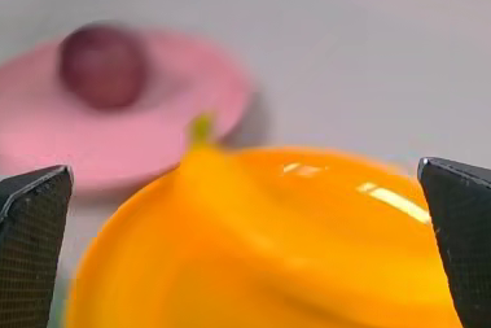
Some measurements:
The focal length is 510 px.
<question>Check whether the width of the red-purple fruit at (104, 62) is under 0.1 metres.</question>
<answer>yes</answer>
